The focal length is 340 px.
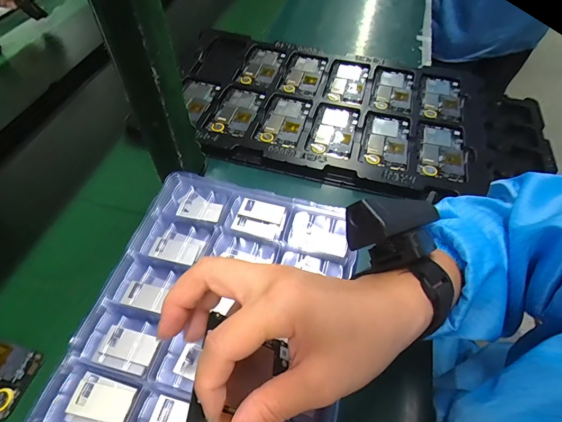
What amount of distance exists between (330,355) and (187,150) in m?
0.316

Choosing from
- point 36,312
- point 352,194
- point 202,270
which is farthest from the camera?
point 352,194

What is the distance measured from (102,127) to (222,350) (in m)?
0.566

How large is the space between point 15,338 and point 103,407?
0.212 m

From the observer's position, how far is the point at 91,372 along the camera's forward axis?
25.7cm

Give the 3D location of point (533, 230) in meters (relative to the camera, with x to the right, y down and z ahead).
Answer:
(0.171, 0.013, 0.234)

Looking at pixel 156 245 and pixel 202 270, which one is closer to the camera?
pixel 202 270

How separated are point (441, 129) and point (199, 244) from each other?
454 mm

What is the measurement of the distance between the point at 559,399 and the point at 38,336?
46.1 cm

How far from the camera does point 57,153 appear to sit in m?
0.563

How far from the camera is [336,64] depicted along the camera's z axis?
666 millimetres

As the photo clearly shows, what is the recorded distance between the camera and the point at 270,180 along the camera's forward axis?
0.517 m

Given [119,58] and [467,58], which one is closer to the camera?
[119,58]

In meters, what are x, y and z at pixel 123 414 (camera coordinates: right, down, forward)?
(-0.111, 0.142, 0.240)

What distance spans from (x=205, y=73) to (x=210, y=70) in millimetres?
11

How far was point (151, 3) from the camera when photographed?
0.293 m

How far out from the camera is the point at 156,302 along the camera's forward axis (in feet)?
0.948

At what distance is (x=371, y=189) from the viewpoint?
0.495m

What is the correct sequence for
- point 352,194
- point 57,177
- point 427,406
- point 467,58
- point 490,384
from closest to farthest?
point 490,384 < point 427,406 < point 352,194 < point 57,177 < point 467,58

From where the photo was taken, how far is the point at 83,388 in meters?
0.251

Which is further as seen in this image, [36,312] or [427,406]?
[36,312]

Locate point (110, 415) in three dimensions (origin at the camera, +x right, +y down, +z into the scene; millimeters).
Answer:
(-119, 143, 239)

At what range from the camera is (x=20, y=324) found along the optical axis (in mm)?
386
